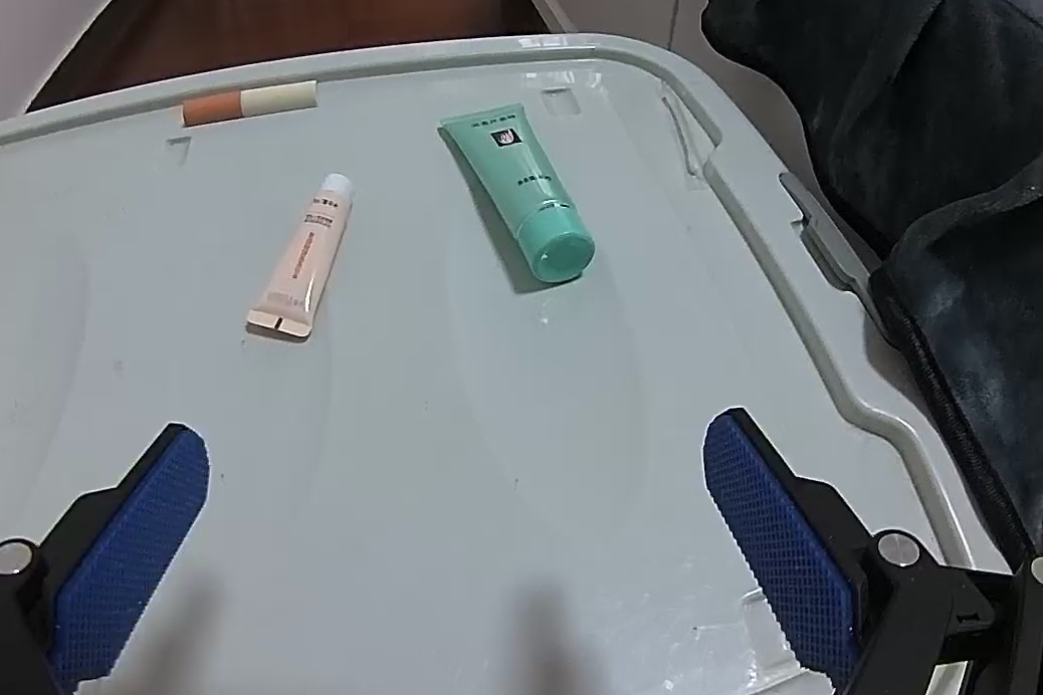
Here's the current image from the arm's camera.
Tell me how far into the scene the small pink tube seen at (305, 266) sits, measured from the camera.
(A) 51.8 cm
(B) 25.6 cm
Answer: B
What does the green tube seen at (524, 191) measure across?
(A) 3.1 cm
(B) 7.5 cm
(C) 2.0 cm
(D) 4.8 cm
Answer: A
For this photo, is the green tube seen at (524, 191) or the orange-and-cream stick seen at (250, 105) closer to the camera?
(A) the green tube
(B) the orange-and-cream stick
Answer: A
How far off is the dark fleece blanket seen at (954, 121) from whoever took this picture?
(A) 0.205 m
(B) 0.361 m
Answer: A
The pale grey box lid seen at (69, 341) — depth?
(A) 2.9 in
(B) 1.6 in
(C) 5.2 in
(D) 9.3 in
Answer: D
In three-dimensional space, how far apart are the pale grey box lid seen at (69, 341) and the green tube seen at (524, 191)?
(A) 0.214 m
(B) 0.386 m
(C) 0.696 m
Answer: A
